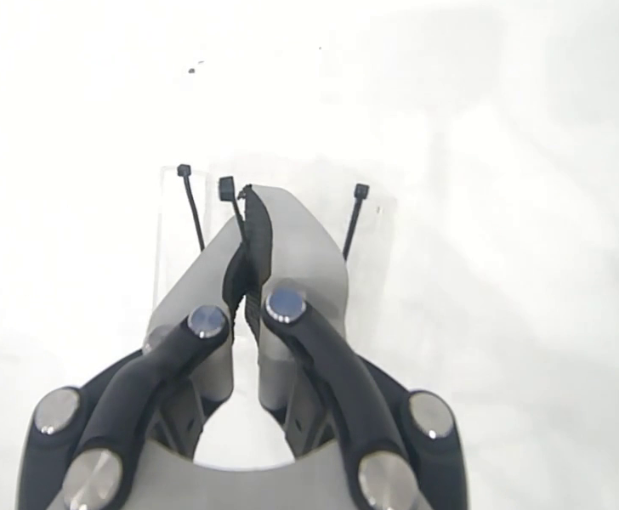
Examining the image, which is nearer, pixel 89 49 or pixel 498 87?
pixel 498 87

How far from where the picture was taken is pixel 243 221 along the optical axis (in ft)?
0.380

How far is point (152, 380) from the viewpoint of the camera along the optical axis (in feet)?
0.236

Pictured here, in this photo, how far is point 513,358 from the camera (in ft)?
0.576

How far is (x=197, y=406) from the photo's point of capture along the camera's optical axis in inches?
3.38

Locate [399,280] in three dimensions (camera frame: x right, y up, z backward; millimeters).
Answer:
(38, -10, -175)

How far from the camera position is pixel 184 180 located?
0.584 ft

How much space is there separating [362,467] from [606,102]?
0.149 meters

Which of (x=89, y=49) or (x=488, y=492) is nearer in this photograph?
(x=89, y=49)

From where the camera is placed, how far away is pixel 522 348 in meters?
0.174

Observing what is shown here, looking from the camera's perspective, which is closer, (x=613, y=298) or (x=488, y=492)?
(x=613, y=298)

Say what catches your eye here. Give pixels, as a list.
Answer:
- black zip tie [227,188]
- clear plate [298,178]

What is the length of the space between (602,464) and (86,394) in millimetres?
199

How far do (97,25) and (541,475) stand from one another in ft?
0.948

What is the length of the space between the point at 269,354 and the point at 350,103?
0.369 ft

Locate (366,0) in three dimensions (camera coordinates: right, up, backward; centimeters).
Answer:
(2.2, 10.2, -14.2)

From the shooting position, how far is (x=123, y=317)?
21.2 cm

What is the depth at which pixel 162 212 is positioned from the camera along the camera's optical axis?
0.187 meters
